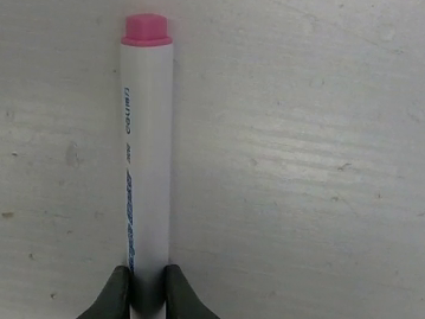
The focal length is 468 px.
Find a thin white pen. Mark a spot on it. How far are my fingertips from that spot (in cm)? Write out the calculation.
Where the fingertips would meet: pixel (149, 268), depth ≈ 14.9 cm
Thin white pen: pixel (147, 183), depth ≈ 13.1 cm
Ahead = object depth - fingertip depth = 13.1 - 14.9 = -1.8 cm
Right of the fingertips ≈ 0.0 cm
Down from the fingertips ≈ -2.6 cm
Total distance = √(ahead² + right² + down²) = √((-1.8)² + 0.0² + (-2.6)²) = 3.2 cm
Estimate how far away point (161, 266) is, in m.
0.145
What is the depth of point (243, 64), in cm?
12.3
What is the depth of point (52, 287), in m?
0.155
